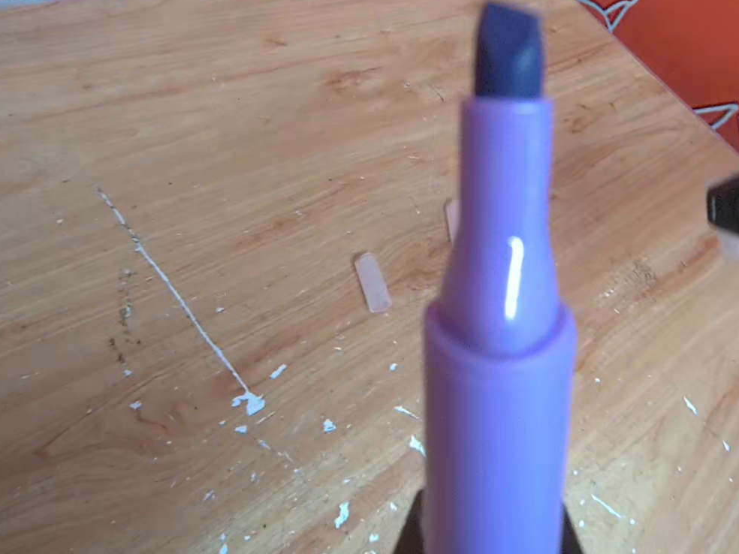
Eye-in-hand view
Measured from the camera, the spot at [67, 355] is 12.7 inches away.
Measured from the camera, the spot at [325, 111] is 17.2 inches away.
Measured from the camera, the spot at [358, 266] is 14.2 inches away.
